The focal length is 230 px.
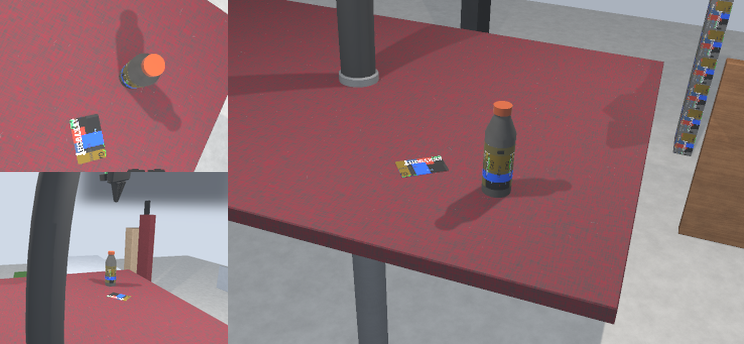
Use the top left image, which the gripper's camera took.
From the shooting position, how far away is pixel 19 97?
429 millimetres

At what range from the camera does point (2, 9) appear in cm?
43.4

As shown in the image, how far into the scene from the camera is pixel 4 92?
0.43 metres

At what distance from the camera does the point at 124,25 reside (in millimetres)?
458

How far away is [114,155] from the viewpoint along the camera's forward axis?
441 mm
